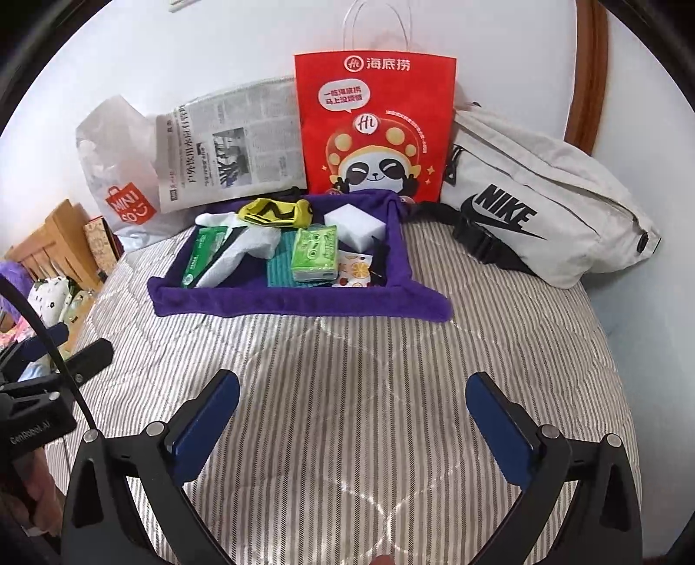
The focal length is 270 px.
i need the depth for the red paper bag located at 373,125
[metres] about 0.337 metres
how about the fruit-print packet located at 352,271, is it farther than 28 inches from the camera no
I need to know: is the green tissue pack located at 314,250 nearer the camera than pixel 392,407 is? no
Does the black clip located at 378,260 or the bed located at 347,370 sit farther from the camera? the black clip
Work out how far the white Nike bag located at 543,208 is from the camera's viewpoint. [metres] about 0.280 metres
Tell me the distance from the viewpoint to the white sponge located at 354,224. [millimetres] about 362 millimetres
